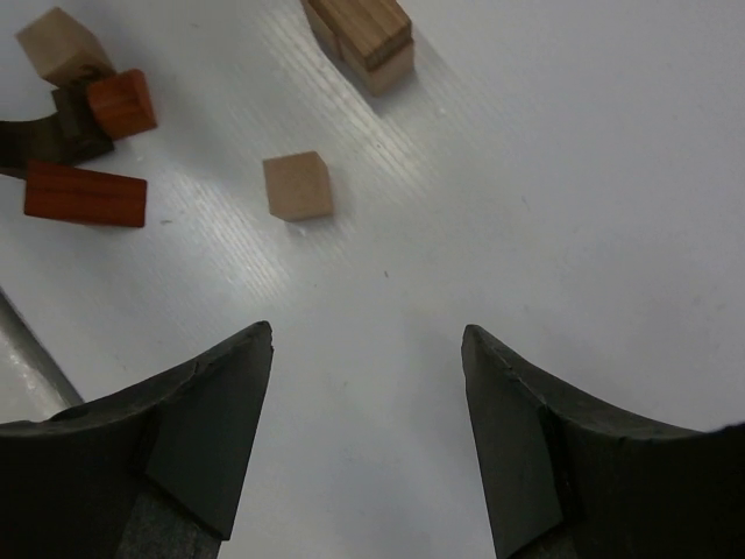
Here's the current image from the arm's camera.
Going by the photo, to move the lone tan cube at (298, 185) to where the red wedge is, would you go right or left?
Left

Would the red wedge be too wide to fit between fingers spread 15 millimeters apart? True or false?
True

